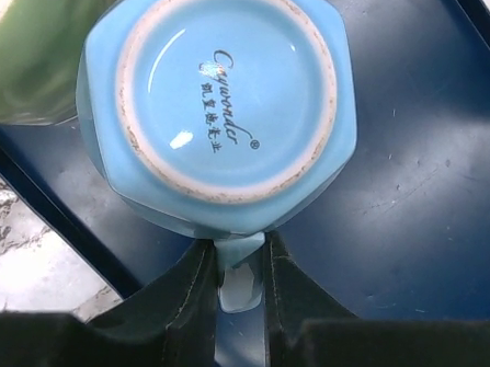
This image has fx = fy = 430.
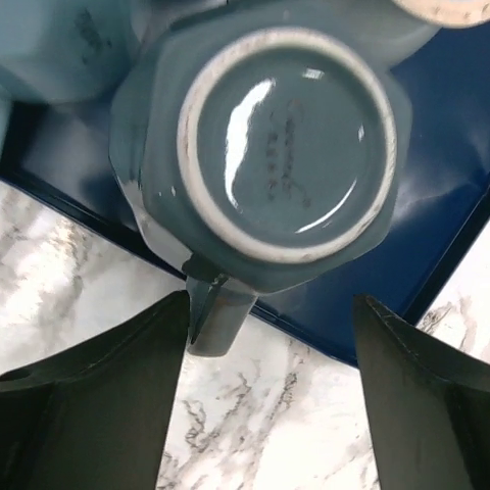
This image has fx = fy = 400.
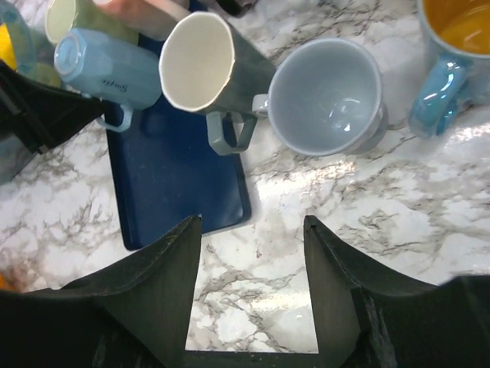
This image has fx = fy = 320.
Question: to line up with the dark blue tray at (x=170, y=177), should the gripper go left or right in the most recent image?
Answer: Left.

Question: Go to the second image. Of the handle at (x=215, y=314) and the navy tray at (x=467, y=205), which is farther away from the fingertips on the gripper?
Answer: The navy tray.

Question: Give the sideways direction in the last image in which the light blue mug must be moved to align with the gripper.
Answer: Right.

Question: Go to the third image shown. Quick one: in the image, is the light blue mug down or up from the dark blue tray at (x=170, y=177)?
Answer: Up.

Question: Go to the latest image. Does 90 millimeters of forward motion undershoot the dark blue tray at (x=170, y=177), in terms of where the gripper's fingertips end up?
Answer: Yes.

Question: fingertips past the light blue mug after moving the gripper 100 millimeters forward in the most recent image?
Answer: No.

